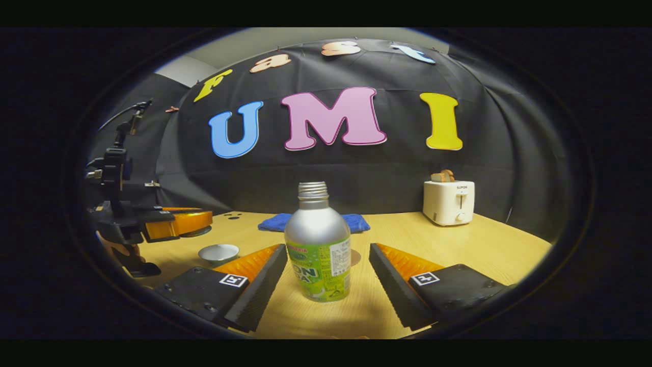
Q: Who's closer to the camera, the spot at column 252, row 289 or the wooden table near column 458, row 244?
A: The spot at column 252, row 289
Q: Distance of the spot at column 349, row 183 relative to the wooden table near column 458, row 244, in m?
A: About 0.45 m
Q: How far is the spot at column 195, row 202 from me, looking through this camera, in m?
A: About 0.63 m
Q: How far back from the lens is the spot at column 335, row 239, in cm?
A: About 15 cm
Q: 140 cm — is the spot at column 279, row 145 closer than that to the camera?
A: Yes
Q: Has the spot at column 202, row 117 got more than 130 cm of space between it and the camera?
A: No
